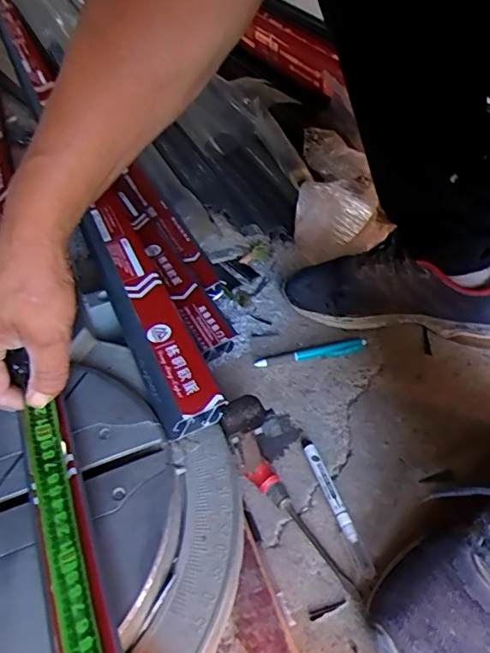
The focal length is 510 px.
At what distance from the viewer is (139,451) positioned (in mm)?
402

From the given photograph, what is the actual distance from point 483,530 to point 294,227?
46.5 cm

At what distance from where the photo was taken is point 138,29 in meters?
0.312

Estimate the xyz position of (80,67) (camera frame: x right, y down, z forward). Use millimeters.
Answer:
(-105, -166, 326)

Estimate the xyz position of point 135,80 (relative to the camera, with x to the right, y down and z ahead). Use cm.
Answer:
(-7.0, -15.8, 32.8)

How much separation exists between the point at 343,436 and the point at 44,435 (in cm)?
29.1

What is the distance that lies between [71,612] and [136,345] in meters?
0.243

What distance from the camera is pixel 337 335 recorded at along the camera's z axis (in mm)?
615

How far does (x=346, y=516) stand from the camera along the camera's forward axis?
17.70 inches

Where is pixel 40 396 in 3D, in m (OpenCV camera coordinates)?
(-0.154, 0.053, 0.383)

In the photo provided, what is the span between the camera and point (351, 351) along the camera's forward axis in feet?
1.947

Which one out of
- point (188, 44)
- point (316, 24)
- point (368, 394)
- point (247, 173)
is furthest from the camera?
point (316, 24)

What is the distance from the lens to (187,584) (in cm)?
34.9

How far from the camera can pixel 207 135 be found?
882mm

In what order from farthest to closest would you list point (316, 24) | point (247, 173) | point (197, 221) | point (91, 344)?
point (316, 24), point (247, 173), point (197, 221), point (91, 344)

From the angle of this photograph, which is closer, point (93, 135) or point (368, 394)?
point (93, 135)

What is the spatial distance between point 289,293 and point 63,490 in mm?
380

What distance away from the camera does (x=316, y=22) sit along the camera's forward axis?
1130 millimetres

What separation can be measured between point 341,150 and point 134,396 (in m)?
0.529

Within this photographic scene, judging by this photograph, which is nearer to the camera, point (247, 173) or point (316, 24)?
point (247, 173)

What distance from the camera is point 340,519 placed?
1.473 ft

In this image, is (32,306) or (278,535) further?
(278,535)

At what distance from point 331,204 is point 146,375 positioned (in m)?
0.387
